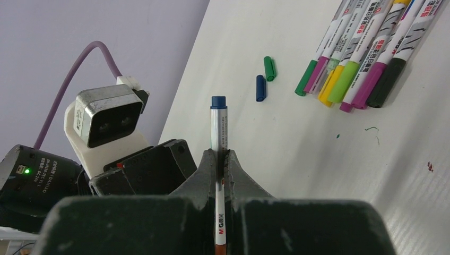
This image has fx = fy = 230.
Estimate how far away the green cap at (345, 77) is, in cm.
21.0
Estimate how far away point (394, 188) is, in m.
0.169
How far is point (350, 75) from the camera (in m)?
0.213
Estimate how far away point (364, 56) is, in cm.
21.1
